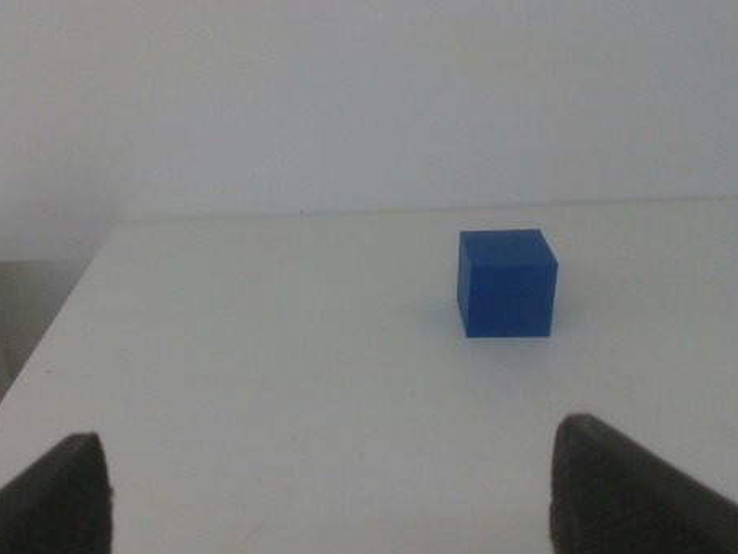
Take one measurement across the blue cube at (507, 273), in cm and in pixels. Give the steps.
Actual size: about 7.0 cm
Edge pixels: (507, 230), (507, 336)
Size in the image = 336 - 230 = 106 px
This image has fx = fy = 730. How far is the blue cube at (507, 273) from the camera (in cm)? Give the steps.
Depth = focal length * actual size / size in the image = 730 * 7.0 / 106 = 48.2 cm
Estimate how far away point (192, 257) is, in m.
0.596
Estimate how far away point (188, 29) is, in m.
0.576
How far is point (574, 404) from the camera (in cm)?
39.8
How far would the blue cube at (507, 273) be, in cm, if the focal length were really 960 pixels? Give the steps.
Depth = focal length * actual size / size in the image = 960 * 7.0 / 106 = 63.4 cm
